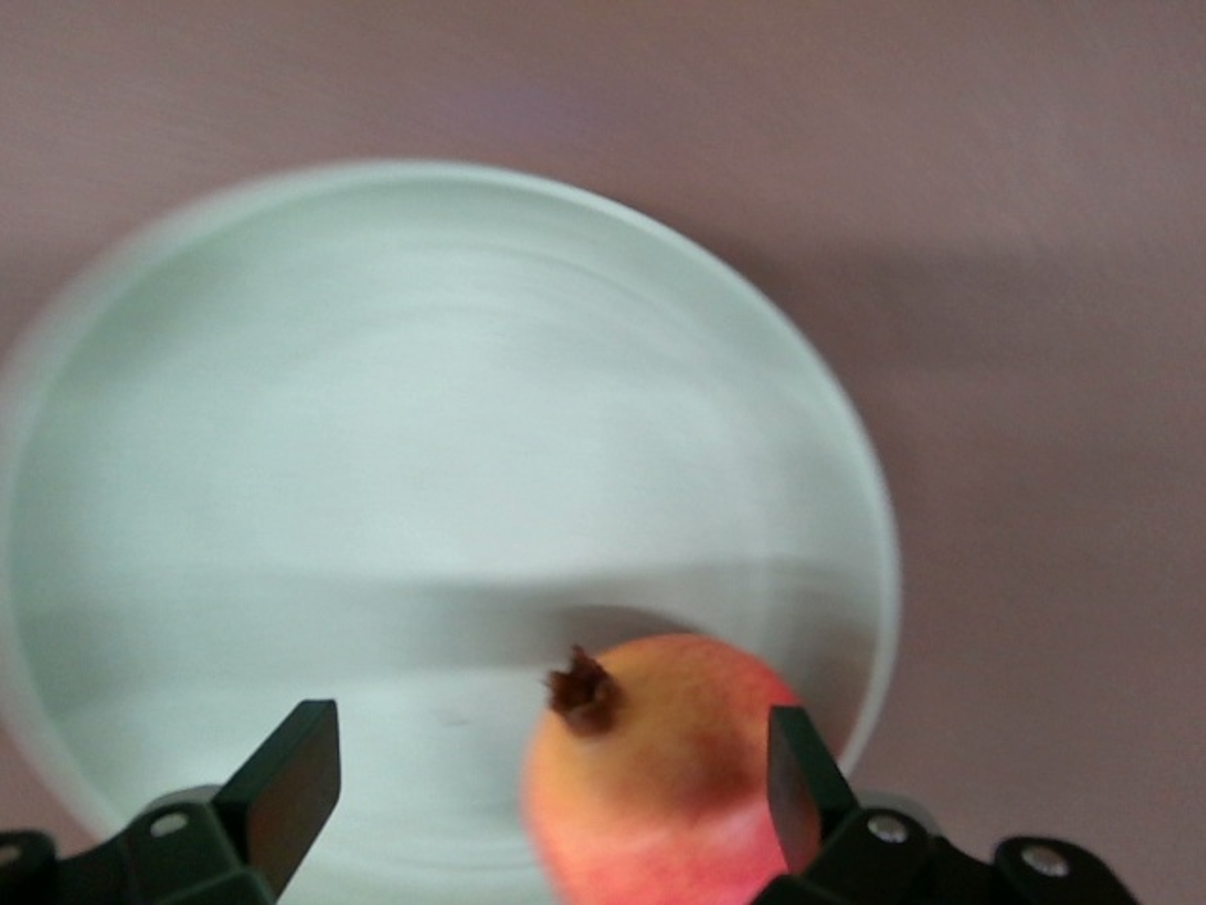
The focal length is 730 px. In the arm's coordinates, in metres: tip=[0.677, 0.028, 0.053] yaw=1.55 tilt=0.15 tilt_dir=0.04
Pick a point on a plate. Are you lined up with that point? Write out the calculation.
Plate: at (383, 432)
Going straight down, the gripper lands at: (562, 674)
Error right in the image ≈ -0.048 m
Error up in the image ≈ 0.056 m
Image right, in the arm's axes = (cos(yaw), sin(yaw)) = (cos(1.55), sin(1.55)) = (0.021, 1.000)
Image up, in the arm's axes = (-sin(yaw), cos(yaw)) = (-1.000, 0.021)
Move = error right × image right + error up × image up = -0.048 × (0.021, 1.000) + 0.056 × (-1.000, 0.021) = (-0.057, -0.047) m
Goal = tip + move = (0.677, 0.028) + (-0.057, -0.047) = (0.620, -0.019) m
Distance to move = √((-0.057)² + (-0.047)²) = 0.074 m
Lined up (within 0.02 m)? 0.074 ≥ 0.02, so no
